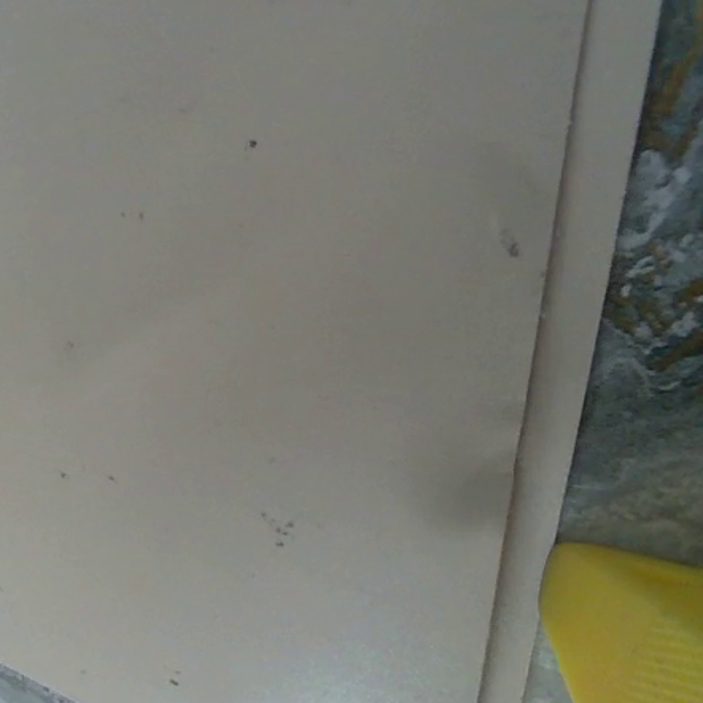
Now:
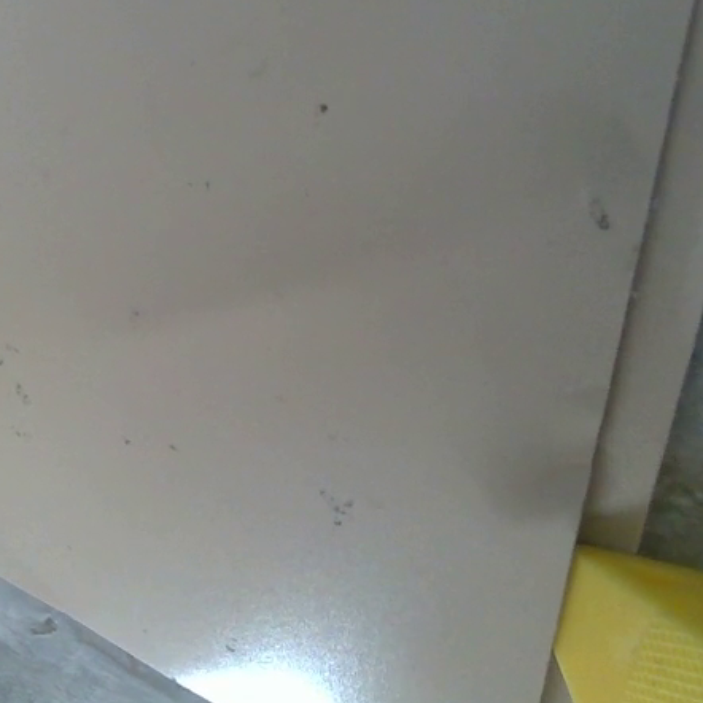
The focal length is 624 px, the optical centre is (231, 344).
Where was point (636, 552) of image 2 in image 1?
on the gripper
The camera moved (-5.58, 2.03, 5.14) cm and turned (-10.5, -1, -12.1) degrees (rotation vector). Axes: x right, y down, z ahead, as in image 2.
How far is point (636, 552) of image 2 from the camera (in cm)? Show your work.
Match in image 1: it moves with the camera, so can't triangulate
Depth ≈ 8.8 cm
